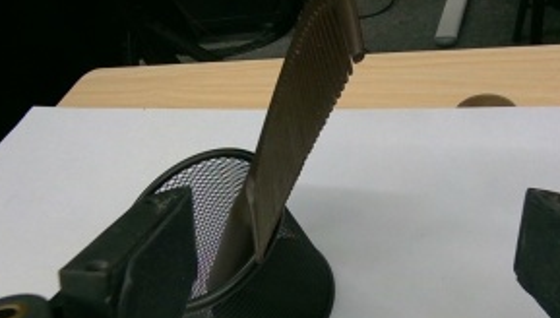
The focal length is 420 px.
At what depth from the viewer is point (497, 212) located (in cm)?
24.8

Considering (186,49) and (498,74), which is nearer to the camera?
(498,74)

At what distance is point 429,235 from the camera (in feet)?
0.841

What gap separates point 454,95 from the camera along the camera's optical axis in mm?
352

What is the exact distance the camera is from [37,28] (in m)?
1.349

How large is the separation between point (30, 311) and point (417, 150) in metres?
0.277

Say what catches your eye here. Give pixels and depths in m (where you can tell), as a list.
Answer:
- brown plastic comb (301, 105): 0.133 m
- black wire-mesh cup (268, 291)

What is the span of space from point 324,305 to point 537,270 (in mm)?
176

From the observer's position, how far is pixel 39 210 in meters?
0.428

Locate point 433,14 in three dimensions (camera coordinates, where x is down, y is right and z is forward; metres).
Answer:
(-0.498, 0.530, 1.436)

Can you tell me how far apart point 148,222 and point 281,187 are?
6.8 centimetres

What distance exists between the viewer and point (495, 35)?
126.2cm

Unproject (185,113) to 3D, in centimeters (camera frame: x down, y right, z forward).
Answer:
(-4.6, -9.5, 44.3)

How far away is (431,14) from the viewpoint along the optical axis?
4.721ft

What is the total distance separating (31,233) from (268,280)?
0.312 metres

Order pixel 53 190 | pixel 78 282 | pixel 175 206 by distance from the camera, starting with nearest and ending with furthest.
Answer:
pixel 78 282, pixel 175 206, pixel 53 190

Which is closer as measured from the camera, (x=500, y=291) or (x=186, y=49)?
(x=500, y=291)

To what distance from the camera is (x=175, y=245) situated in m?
0.085
